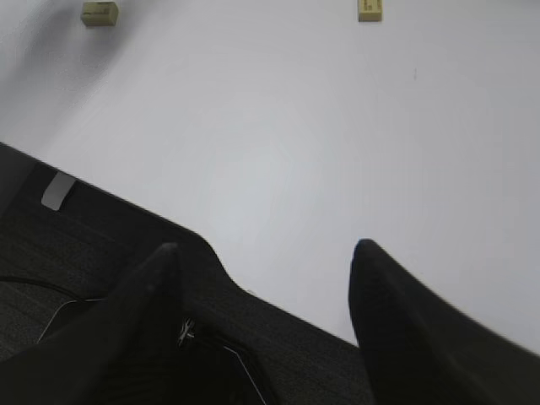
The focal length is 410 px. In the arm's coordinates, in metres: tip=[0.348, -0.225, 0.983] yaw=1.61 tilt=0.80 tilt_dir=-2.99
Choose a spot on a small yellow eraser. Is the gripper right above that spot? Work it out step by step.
Small yellow eraser: pixel (368, 14)
Where the gripper would land: (294, 317)
Gap right in the picture ≈ 0.080 m
Gap up in the picture ≈ 0.270 m
Picture right, in the arm's axes = (cos(yaw), sin(yaw)) = (cos(1.61), sin(1.61)) = (-0.039, 0.999)
Picture up, in the arm's axes = (-sin(yaw), cos(yaw)) = (-0.999, -0.039)
Move = gap right × picture right + gap up × picture up = 0.080 × (-0.039, 0.999) + 0.270 × (-0.999, -0.039) = (-0.273, 0.069) m
New position = tip + move = (0.348, -0.225) + (-0.273, 0.069) = (0.075, -0.156) m
Length of the move = √((-0.273)² + 0.069²) = 0.282 m
Lined up (within 0.02 m)? 0.282 ≥ 0.02, so no
